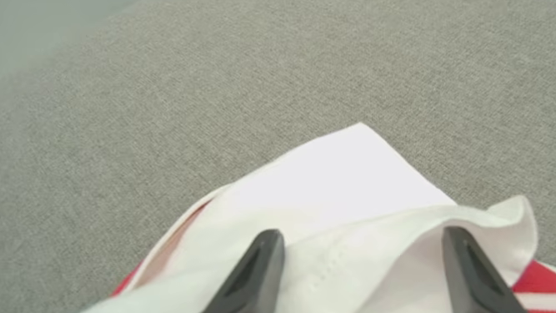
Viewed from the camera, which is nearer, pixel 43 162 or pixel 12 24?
pixel 43 162

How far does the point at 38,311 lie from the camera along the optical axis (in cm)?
20.1

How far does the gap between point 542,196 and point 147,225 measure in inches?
7.19

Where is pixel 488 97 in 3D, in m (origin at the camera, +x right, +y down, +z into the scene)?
(0.109, -0.032, 0.207)

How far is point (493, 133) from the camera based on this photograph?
190 millimetres

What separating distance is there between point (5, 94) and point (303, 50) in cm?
24.2

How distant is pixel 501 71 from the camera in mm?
219

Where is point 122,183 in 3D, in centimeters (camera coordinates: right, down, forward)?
(-8.3, 1.5, 23.8)

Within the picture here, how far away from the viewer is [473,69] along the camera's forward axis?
8.88 inches

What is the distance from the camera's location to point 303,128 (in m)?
0.225

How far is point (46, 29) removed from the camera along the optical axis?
0.778 metres

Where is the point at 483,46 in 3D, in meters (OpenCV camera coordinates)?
(0.121, -0.066, 0.239)

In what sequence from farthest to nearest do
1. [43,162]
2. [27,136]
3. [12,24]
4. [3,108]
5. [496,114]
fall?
[12,24] > [3,108] > [27,136] > [43,162] > [496,114]

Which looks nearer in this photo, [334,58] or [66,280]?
[66,280]

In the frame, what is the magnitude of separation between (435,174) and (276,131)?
0.292ft

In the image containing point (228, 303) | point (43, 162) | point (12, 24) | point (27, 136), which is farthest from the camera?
point (12, 24)

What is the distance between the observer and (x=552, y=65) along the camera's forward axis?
0.215m

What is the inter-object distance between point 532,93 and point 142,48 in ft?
0.893

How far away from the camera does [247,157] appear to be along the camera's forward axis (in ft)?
0.728

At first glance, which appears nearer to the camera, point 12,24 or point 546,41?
point 546,41

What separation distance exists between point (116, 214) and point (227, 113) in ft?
0.265

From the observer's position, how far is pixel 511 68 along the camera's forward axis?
22.0 cm

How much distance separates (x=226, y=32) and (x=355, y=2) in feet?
0.315
